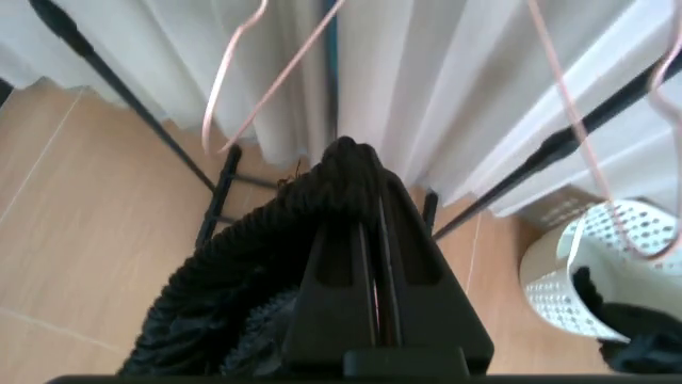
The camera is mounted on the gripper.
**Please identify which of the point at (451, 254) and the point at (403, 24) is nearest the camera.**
It's the point at (403, 24).

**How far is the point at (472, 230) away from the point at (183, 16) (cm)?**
Roughly 109.8 centimetres in a straight line.

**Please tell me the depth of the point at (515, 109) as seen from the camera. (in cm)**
That's 67.7 centimetres.

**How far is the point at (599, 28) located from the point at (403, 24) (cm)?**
~29.6 centimetres

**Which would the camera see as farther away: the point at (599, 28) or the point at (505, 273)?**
The farther one is the point at (505, 273).

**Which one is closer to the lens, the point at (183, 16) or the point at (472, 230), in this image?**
The point at (183, 16) sits closer.

